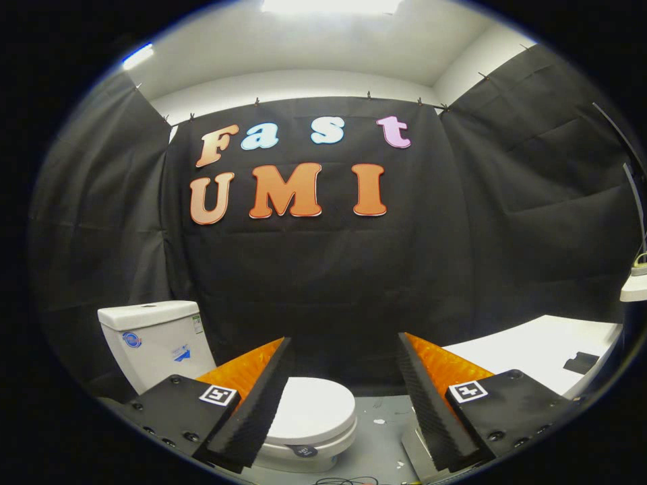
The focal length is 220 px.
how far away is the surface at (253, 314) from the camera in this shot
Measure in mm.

about 1133 millimetres

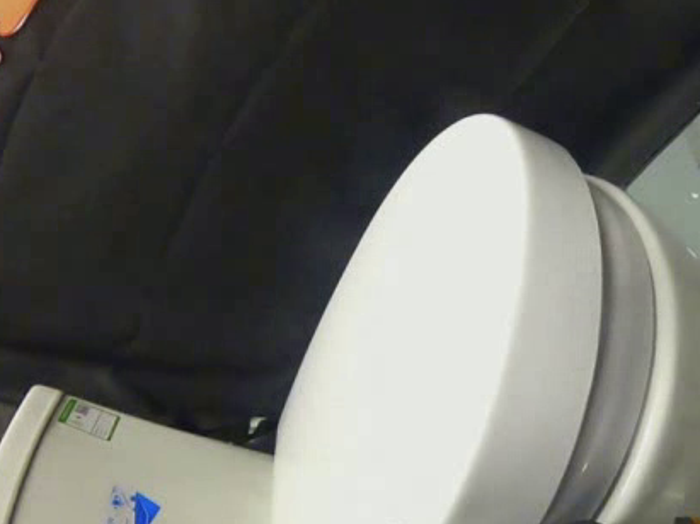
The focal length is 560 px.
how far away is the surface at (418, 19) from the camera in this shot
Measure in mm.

about 846 millimetres

